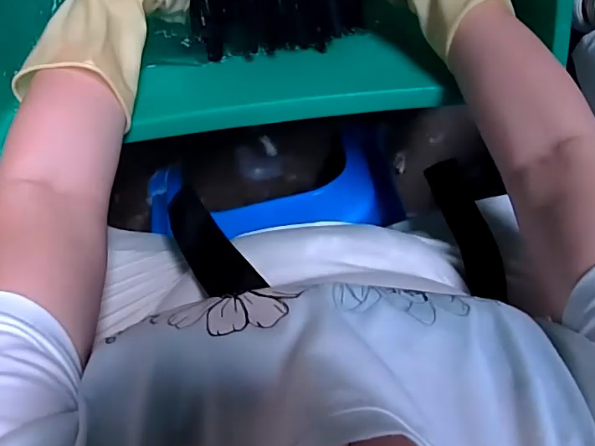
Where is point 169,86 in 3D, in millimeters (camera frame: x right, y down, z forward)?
(-108, -121, 430)

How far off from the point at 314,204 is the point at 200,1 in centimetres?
24.9

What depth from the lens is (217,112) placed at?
0.401 metres

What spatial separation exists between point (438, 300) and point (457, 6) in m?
0.232

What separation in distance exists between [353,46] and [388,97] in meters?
0.081

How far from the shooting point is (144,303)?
1.137 feet

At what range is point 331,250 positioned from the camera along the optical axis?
0.337 metres

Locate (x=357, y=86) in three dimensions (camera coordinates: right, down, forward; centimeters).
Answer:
(5.0, -11.0, 40.6)

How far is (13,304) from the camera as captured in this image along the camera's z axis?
0.213 metres

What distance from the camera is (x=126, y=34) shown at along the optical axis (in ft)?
1.189

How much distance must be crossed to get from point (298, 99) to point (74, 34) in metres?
0.178

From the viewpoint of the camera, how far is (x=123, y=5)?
14.17 inches

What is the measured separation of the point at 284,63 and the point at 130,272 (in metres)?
0.228

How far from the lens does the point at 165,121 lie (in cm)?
39.5

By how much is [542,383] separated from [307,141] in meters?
0.505

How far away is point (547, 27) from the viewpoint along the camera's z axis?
37.2cm

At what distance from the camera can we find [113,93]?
335mm

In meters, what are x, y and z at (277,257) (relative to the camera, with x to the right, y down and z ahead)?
(-0.012, 0.021, 0.323)
